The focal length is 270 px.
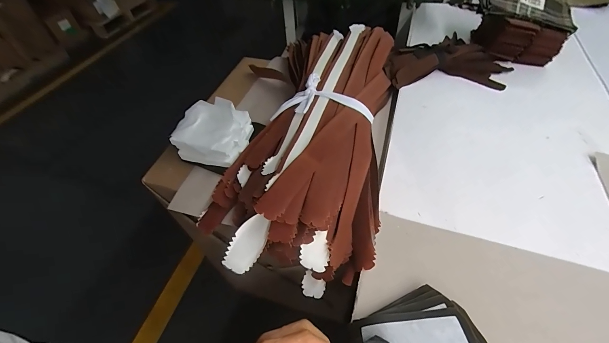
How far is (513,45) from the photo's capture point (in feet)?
2.115

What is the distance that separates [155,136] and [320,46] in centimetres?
135.8

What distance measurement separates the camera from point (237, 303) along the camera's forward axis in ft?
3.009

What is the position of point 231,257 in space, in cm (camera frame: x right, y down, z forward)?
(-9.6, 11.3, 36.1)

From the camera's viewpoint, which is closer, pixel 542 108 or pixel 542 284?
pixel 542 284

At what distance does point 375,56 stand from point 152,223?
1.345 metres

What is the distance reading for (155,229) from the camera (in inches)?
55.94

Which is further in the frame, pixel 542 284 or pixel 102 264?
pixel 102 264

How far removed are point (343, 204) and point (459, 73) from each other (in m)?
0.484

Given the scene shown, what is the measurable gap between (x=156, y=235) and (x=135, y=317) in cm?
40.9

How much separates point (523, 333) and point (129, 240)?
1.561 meters

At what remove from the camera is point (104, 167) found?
1615mm

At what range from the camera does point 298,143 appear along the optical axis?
442 millimetres

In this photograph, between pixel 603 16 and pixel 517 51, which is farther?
pixel 603 16

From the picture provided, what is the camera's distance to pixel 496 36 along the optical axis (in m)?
0.651

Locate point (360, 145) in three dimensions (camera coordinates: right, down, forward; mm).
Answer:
(94, -44, 457)

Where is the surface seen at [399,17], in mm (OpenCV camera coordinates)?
(296, -479, 849)

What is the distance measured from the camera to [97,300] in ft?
4.303

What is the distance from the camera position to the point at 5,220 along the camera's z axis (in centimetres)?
121.7

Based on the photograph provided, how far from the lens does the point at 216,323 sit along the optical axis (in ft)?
2.953

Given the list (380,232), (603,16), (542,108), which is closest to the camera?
(380,232)

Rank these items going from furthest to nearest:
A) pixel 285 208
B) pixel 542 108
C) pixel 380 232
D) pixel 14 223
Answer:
pixel 14 223 → pixel 542 108 → pixel 380 232 → pixel 285 208

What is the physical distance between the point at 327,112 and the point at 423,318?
339mm
